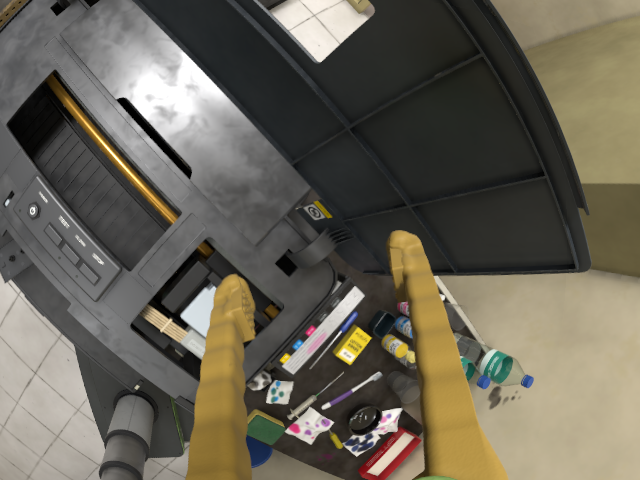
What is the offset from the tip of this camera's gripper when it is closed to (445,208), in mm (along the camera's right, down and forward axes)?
(111, -47, 88)

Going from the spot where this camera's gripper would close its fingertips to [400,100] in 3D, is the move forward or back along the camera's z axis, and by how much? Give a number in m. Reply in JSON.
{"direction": "forward", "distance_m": 0.032}

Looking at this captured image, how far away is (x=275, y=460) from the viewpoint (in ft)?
4.080

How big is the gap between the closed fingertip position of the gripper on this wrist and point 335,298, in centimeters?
43.3

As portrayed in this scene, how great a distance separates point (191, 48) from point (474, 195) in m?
0.321

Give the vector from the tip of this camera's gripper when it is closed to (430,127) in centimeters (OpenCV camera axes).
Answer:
(8.0, -10.0, 3.5)

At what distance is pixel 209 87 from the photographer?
38.7 centimetres

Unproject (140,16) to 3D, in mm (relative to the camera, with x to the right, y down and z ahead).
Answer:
(-267, -332, 331)

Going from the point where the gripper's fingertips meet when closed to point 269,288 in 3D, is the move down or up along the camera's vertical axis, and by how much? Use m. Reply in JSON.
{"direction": "down", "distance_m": 0.053}

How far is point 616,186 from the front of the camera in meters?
0.569

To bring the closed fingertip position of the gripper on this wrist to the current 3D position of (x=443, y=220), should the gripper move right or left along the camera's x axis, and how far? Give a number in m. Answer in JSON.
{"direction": "right", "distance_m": 0.114}

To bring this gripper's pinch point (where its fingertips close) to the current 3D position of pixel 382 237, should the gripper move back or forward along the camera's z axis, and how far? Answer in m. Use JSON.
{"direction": "forward", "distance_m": 0.184}

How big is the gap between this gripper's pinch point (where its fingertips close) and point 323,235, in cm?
24.5

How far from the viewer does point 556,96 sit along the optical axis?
1.047m

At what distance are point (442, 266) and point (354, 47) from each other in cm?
24.0

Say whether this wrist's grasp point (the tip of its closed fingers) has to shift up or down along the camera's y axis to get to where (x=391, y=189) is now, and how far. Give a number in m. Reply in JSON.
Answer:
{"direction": "up", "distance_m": 0.066}

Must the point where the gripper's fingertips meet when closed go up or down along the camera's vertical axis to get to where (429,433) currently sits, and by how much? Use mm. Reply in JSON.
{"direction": "down", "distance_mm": 21}

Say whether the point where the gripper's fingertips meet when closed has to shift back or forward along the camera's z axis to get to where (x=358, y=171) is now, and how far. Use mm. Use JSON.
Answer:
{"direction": "forward", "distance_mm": 122}

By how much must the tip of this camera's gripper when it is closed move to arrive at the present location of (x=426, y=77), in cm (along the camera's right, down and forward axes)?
(7.0, -12.5, 0.5)

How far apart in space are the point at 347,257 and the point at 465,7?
36.1 cm
